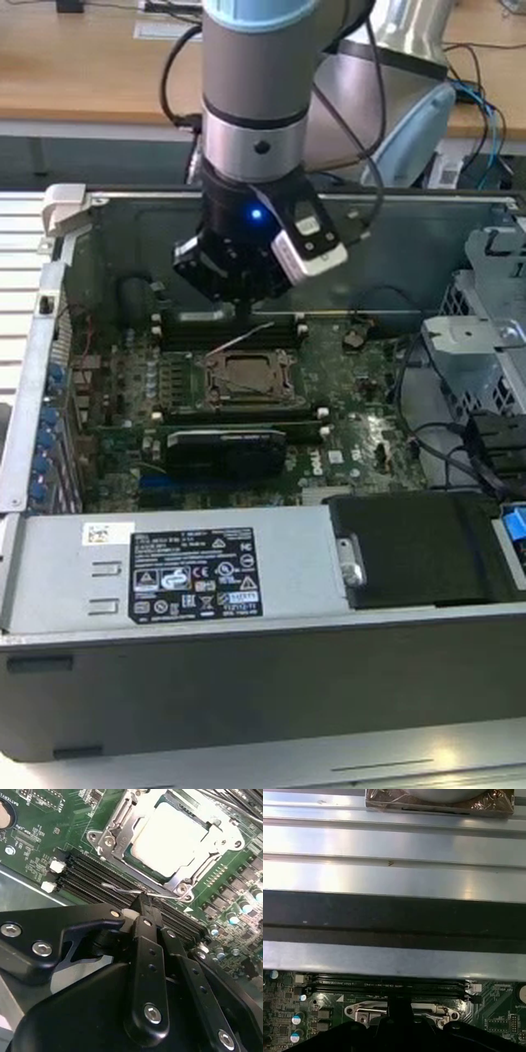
does the spot at pixel (466, 996) exceed 10 cm in distance from the camera
Return a boolean.
true
Camera distance of the spot at pixel (317, 889), in cm? Leave out the unit.
23.0
I'd like to know which is nearer the camera: the spot at pixel (432, 996) or the spot at pixel (424, 888).
spot at pixel (432, 996)
